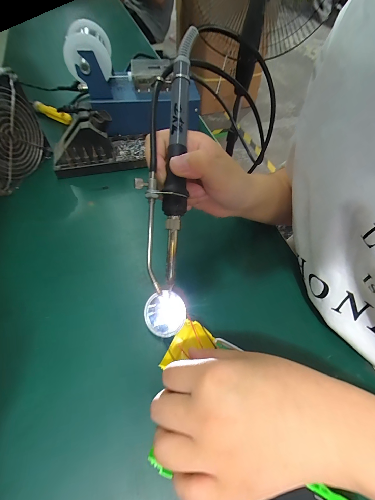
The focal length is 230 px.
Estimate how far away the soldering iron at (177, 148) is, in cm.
18.2
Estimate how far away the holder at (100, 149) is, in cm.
37.7
